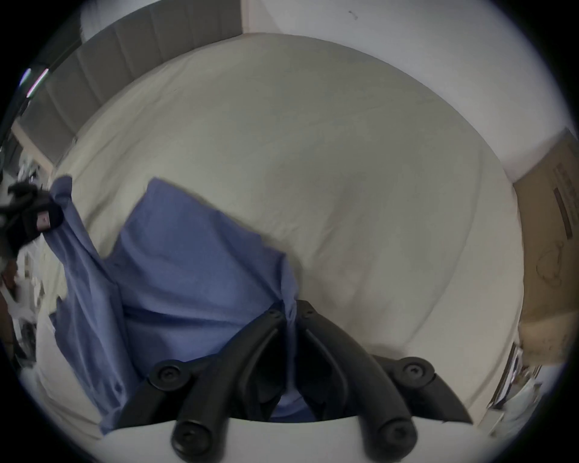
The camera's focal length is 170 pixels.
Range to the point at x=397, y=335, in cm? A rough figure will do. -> 10 centimeters
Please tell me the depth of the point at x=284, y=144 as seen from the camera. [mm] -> 146 millimeters
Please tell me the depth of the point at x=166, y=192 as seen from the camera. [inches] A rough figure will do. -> 5 inches
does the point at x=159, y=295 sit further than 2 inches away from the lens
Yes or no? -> Yes
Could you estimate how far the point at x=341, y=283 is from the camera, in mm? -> 111 millimeters
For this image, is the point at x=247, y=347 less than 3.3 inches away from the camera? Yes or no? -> Yes
